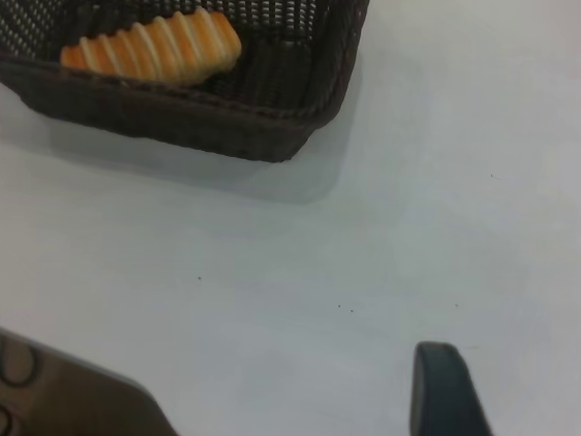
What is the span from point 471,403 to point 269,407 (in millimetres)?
337

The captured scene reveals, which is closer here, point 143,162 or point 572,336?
point 572,336

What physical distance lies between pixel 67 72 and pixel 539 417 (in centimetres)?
40.0

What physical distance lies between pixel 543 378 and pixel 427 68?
0.301 metres

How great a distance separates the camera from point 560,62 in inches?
23.72

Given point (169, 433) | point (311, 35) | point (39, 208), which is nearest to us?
point (169, 433)

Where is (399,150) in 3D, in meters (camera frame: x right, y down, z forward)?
(0.094, -0.058, 0.542)

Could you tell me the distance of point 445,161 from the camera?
0.537m

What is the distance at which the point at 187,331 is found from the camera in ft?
1.477

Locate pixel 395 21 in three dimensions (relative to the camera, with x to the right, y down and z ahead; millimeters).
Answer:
(104, -194, 628)

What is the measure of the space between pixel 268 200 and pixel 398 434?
0.673 ft

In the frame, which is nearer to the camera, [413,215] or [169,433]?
[169,433]

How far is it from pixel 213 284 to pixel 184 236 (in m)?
0.049

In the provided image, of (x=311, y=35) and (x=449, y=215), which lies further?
(x=311, y=35)

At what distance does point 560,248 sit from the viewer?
19.44 inches

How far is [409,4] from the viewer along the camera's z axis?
2.105 ft

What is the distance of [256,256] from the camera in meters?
0.483

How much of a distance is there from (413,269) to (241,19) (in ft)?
0.946

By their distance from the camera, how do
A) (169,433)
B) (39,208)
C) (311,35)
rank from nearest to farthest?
(169,433)
(39,208)
(311,35)

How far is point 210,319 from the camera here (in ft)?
1.493

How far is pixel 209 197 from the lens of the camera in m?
0.511

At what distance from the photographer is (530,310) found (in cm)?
46.5

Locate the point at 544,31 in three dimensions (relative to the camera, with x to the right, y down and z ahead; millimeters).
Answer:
(249, -183, 625)
